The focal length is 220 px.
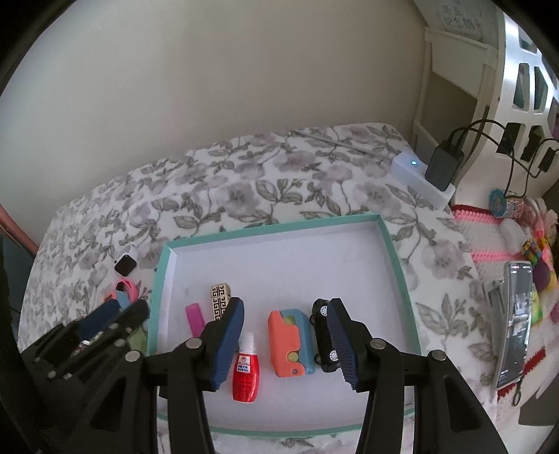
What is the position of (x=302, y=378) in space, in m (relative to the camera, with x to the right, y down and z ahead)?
(0.019, 0.133, 0.186)

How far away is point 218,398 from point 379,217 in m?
0.279

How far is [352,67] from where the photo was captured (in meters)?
0.326

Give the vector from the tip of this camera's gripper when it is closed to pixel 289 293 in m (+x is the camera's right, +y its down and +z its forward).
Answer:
(0.005, 0.016, 0.107)

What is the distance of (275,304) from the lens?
23.2cm

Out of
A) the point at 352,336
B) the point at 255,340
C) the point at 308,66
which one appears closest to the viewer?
the point at 352,336

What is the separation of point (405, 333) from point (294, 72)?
496 mm

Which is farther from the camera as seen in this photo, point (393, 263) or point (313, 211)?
point (313, 211)

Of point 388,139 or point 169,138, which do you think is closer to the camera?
point 388,139

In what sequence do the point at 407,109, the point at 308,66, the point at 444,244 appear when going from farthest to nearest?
1. the point at 407,109
2. the point at 308,66
3. the point at 444,244

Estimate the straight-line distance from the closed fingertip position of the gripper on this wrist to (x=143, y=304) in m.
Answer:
0.123

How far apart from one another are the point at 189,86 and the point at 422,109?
549 mm

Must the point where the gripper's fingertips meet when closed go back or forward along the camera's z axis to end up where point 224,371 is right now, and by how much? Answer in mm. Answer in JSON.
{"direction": "back", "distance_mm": 57}

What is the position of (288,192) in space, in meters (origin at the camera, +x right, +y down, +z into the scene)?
(0.007, -0.079, 0.314)

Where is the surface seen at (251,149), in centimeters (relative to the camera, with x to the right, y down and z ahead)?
(-6.5, -19.4, 39.7)

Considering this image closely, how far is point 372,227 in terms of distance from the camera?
259 millimetres

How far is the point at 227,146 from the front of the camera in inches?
16.47

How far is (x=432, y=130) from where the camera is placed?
1.228 feet

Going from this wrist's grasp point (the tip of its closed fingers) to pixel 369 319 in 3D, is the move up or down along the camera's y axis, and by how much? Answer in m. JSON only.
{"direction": "down", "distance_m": 0.042}

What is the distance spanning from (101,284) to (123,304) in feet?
0.421

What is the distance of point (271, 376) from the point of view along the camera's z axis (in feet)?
0.626

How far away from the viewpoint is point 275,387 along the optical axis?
0.184 metres

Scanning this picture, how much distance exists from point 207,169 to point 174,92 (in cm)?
22.4

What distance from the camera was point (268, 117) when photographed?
0.429m

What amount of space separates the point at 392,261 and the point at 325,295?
0.281 feet

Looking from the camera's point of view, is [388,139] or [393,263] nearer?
[393,263]

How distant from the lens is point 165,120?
400 millimetres
